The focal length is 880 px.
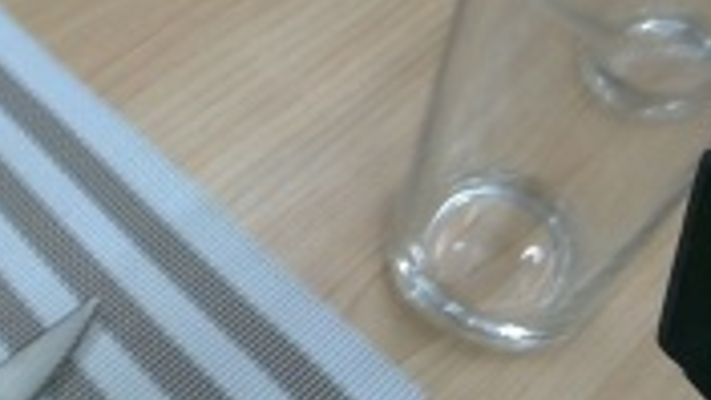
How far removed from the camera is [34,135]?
257mm

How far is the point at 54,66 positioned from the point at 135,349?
0.107m

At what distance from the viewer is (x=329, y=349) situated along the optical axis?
0.233 m

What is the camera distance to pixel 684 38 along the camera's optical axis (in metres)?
0.210

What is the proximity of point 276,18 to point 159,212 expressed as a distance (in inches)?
3.62

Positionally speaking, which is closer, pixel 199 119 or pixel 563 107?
pixel 563 107

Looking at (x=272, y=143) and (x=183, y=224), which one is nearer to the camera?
(x=183, y=224)

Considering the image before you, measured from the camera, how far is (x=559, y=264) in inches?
7.93

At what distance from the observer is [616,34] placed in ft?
0.501

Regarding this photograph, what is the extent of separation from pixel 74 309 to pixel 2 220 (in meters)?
0.039

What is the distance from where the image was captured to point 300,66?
292mm

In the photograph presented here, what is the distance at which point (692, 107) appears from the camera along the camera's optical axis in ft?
0.530

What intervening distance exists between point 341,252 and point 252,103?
0.060 m

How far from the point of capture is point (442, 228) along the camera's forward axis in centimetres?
21.6

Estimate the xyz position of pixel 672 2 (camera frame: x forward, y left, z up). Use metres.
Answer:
(0.209, -0.068, 0.044)

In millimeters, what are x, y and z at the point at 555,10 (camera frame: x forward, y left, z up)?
(155, -32, 32)

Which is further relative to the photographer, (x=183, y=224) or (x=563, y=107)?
(x=183, y=224)

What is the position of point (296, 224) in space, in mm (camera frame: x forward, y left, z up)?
(255, 18, -7)

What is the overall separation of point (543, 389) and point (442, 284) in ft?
0.124

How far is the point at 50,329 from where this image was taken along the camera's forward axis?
216mm

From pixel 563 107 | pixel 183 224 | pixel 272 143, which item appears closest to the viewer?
pixel 563 107

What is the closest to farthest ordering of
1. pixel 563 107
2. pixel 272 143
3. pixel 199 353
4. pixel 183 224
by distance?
1. pixel 563 107
2. pixel 199 353
3. pixel 183 224
4. pixel 272 143

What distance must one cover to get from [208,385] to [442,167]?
0.260ft
